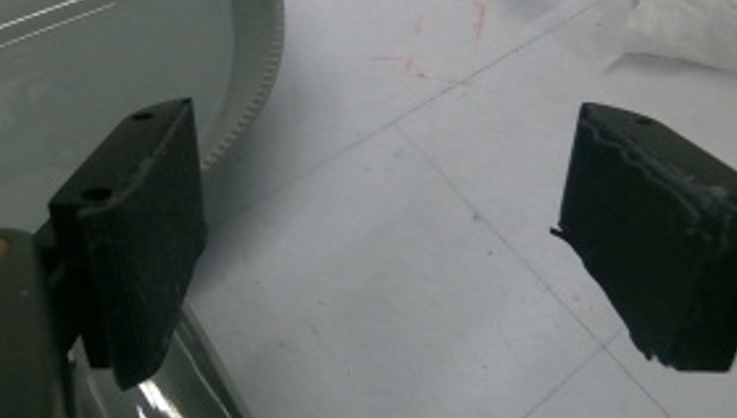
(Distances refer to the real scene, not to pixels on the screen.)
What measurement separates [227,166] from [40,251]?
0.342 feet

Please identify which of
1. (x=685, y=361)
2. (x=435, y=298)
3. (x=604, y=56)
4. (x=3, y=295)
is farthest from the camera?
(x=604, y=56)

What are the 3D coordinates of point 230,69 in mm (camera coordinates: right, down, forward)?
(-48, -48, 195)

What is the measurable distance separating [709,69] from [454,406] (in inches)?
6.28

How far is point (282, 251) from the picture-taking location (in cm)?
16.7

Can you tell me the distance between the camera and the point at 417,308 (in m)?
0.161

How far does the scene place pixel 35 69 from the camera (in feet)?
0.623

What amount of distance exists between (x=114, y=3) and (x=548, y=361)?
0.627 ft

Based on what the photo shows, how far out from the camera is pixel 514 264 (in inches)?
6.70

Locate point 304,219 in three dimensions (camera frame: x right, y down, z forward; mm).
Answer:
(-20, 3, 172)

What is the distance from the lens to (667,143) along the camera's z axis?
92mm

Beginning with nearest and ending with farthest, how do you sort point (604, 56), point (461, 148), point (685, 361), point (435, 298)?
point (685, 361), point (435, 298), point (461, 148), point (604, 56)

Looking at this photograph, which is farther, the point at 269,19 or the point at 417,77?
the point at 417,77

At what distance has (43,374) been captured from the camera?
0.057 meters

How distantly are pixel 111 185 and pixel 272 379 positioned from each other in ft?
0.281

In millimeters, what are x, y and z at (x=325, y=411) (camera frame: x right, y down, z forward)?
(-11, 51, 146)

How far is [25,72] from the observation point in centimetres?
18.9

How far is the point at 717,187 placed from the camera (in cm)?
7.9

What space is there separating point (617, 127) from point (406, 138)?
98mm

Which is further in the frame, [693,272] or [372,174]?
[372,174]

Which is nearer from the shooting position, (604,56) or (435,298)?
(435,298)

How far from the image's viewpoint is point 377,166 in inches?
7.21
